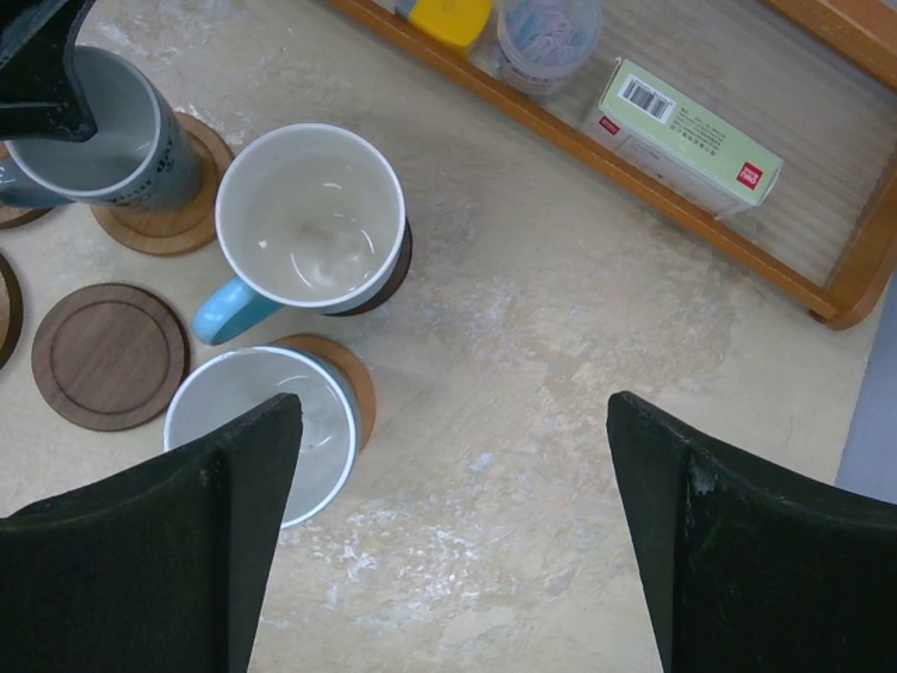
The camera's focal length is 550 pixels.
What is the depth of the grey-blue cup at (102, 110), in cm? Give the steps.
Physical size: about 7.0 cm
Edges: (99, 205), (104, 51)
Apparent size = sqrt((104 - 99)^2 + (205 - 51)^2) = 154 px
Depth = focal length * physical size / apparent size = 550 * 7.0 / 154 = 25.0 cm
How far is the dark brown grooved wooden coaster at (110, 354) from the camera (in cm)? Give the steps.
Physical size: about 9.0 cm
Edges: (32, 356), (188, 356)
Apparent size = 188 - 32 = 156 px
Depth = focal length * physical size / apparent size = 550 * 9.0 / 156 = 31.7 cm
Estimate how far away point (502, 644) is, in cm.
35.9
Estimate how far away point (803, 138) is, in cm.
39.0
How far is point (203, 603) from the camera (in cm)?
9.2
